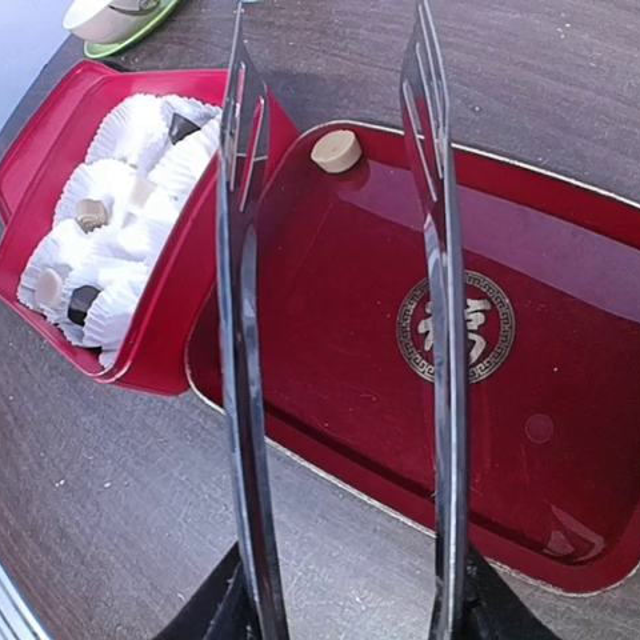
left or right from the jaws to the chocolate at [82, 299] ... left
the dark red tray at [600, 316] lateral displacement from the fingertips (millimetres; use signs: + is right) ... +114
forward distance from the jaw tips along the gripper's axis to the chocolate at [82, 299] (millimetres) ... 176
the dark red tray at [600, 316] distance from lens (millimetres) ... 183
Vertical end effector aim correction toward the dark red tray at [600, 316] (wrist cam) ... up
